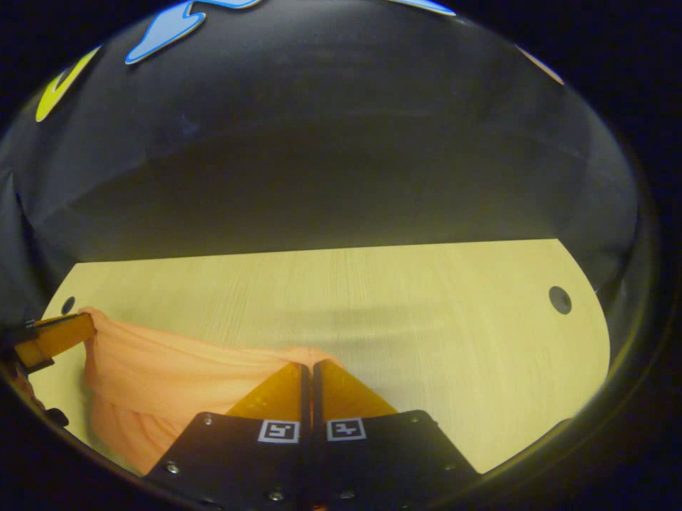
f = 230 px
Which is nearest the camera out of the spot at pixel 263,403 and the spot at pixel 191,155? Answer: the spot at pixel 263,403
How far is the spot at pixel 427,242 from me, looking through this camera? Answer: 12.6 inches
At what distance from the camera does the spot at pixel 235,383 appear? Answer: 6.9 inches
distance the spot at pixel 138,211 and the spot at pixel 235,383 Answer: 11.5 inches
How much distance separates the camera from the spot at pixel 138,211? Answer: 8.8 inches
